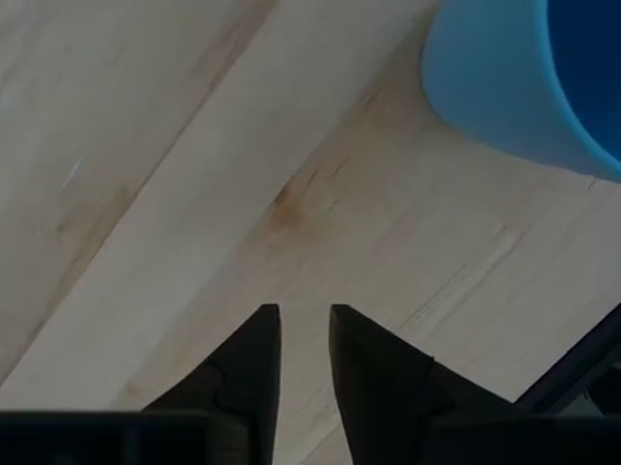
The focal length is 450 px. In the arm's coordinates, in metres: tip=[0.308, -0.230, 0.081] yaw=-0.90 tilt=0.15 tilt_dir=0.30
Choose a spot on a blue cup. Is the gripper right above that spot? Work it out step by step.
Blue cup: at (533, 57)
Going straight down, the gripper lands at: (279, 253)
Gap right in the picture: about 0.039 m
Gap up in the picture: about 0.059 m
Picture right, in the arm's axes = (cos(yaw), sin(yaw)) = (cos(-0.90), sin(-0.90)) = (0.622, -0.783)
Picture up, in the arm's axes = (-sin(yaw), cos(yaw)) = (0.783, 0.622)
Move = gap right * picture right + gap up * picture up = 0.039 * (0.622, -0.783) + 0.059 * (0.783, 0.622) = (0.070, 0.006) m
Target = tip + move = (0.308, -0.230) + (0.070, 0.006) = (0.378, -0.224) m
Length of the move = sqrt(0.070^2 + 0.006^2) = 0.070 m
Lined up (within 0.02 m)? 0.070 >= 0.02, so no
